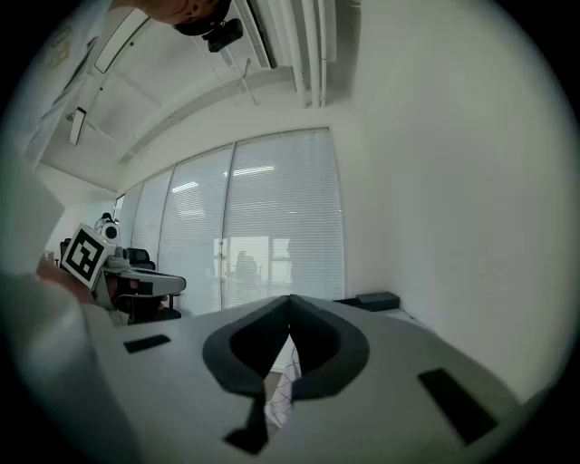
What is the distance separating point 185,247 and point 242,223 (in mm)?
785

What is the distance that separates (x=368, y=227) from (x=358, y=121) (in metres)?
1.130

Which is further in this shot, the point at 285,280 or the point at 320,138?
the point at 320,138

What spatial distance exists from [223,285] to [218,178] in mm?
1098

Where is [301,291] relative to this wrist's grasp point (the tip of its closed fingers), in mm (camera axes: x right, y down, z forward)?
(94, 421, 912)

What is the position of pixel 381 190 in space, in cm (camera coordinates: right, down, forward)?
(73.7, -32.2, 95.7)

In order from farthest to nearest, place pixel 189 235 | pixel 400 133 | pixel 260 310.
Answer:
pixel 189 235 → pixel 400 133 → pixel 260 310

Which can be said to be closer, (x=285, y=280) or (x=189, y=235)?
(x=285, y=280)

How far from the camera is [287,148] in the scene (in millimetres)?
1252

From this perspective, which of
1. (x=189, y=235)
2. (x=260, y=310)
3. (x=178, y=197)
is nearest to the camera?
(x=260, y=310)

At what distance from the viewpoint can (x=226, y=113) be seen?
156.6 cm

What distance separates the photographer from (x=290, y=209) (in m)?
1.140

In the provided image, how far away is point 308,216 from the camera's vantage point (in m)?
1.105

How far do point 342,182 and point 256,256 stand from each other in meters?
0.951

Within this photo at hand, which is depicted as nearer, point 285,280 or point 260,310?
point 260,310

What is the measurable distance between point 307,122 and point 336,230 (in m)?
1.199

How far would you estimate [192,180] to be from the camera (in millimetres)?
1449

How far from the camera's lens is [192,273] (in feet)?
4.039

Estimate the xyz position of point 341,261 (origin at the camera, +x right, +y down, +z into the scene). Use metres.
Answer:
(0.392, 0.235, 1.002)

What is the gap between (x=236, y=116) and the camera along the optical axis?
1.496 meters

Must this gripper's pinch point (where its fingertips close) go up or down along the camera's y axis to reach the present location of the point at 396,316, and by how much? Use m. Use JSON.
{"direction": "down", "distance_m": 0.402}

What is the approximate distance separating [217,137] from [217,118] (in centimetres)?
50.5

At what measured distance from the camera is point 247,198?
4.044 ft

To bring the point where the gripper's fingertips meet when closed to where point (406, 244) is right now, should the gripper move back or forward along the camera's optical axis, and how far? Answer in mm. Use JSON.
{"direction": "forward", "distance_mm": 529}

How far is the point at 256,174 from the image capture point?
126.2cm

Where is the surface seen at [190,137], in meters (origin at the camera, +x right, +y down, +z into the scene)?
(-1.580, -1.490, 1.641)

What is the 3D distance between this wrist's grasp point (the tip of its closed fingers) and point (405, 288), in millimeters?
870
